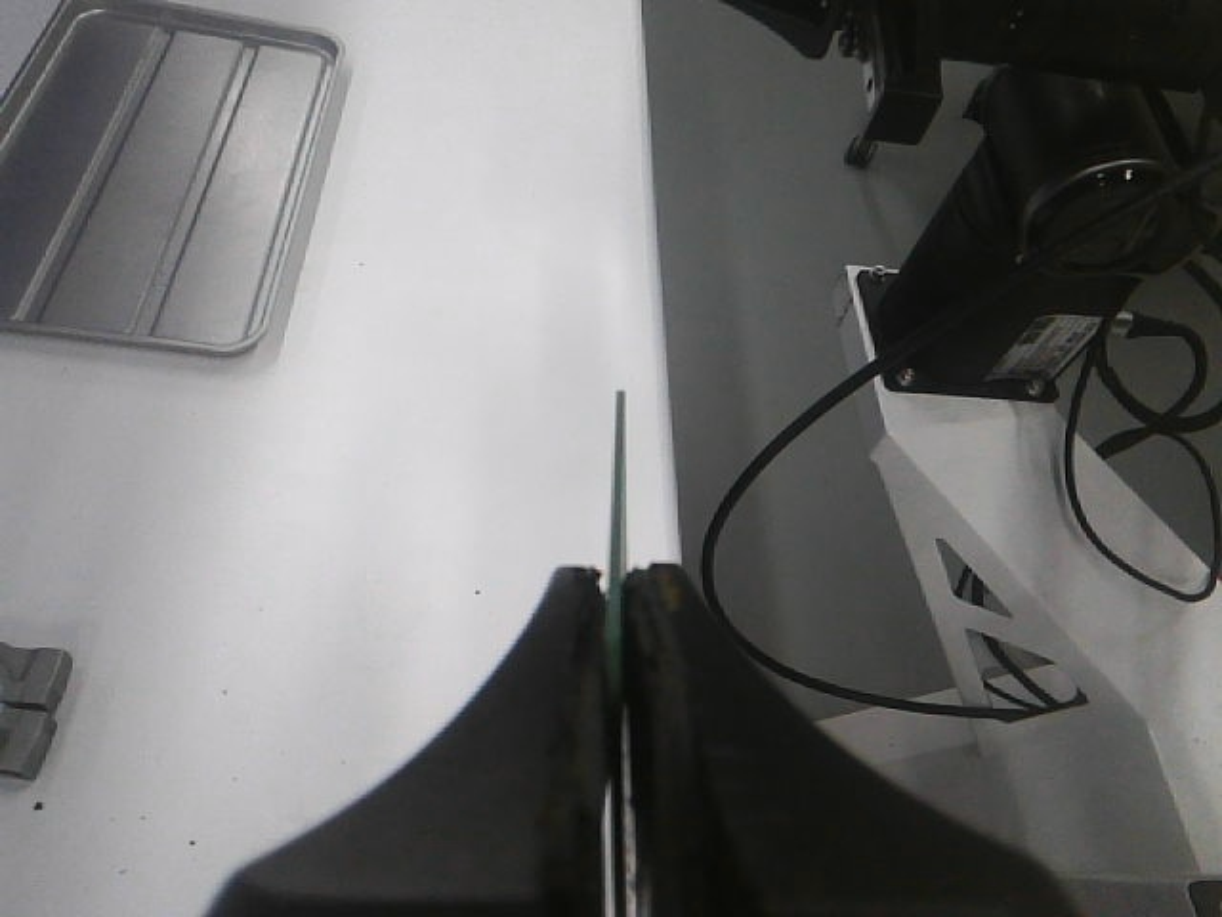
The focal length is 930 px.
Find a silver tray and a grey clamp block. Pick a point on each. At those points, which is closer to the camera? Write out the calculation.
Silver tray: pixel (163, 123), depth: about 47.6 cm
Grey clamp block: pixel (31, 673), depth: about 30.4 cm
Depths: 30.4 < 47.6
Closer to the camera: grey clamp block
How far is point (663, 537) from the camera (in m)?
0.40
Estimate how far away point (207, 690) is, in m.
0.32
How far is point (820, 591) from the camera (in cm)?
131.2
